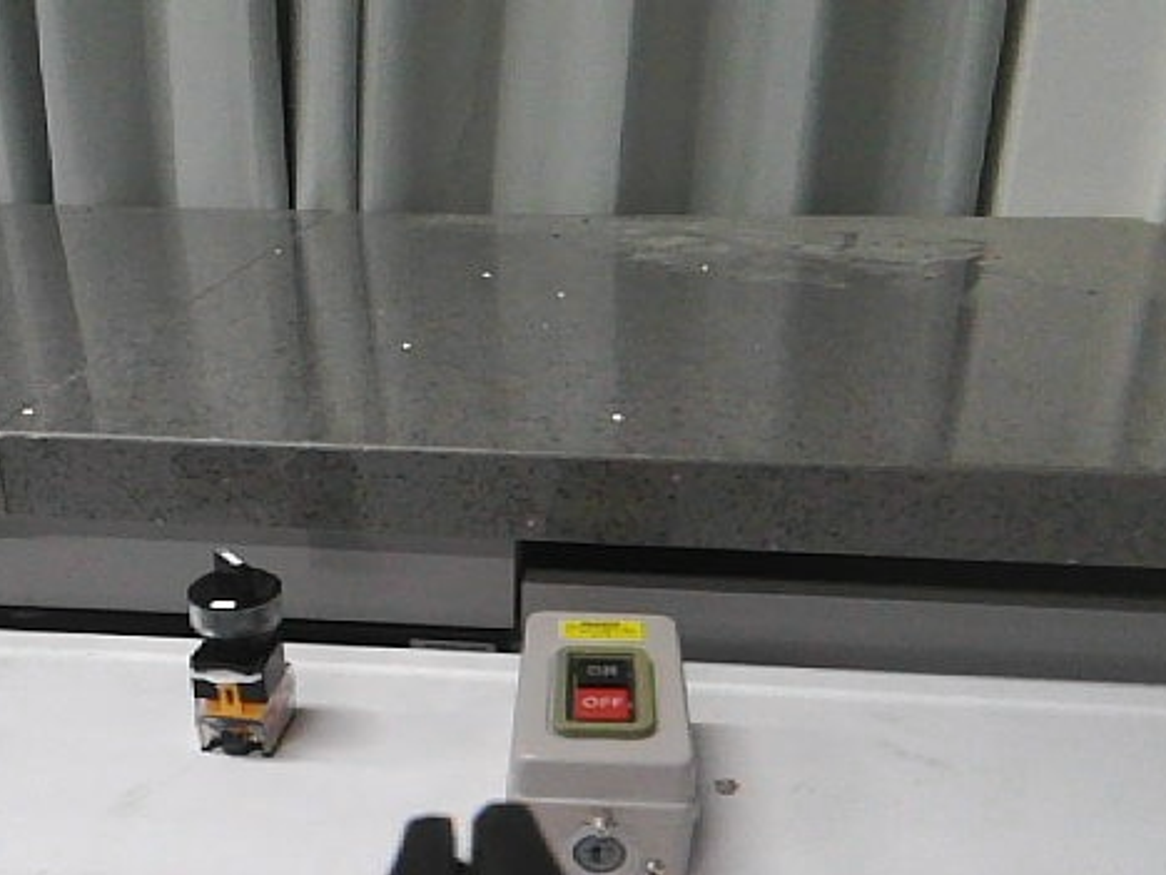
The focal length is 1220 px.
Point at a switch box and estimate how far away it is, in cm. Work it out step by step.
Pixel: (601, 749)
Opposite edges: (513, 744), (695, 753)
Apparent span = √((695 − 513)² + (753 − 744)²) = 182 px
Real span ≈ 5.6 cm
Distance from the camera = focal length × real span / apparent span = 1220 × 5.6 / 182 = 37.5 cm
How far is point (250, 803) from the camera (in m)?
0.444
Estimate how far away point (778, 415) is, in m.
0.545
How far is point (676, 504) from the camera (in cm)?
49.5
